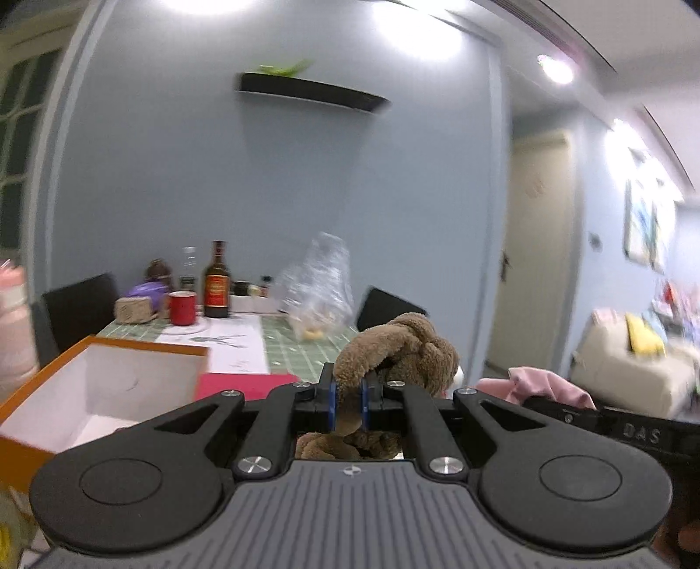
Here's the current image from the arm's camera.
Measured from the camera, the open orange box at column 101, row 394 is 38 centimeters away.
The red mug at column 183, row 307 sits 83 centimeters from the camera.
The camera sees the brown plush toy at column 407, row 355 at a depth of 15 centimeters.
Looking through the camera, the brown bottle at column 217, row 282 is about 96 centimeters away.
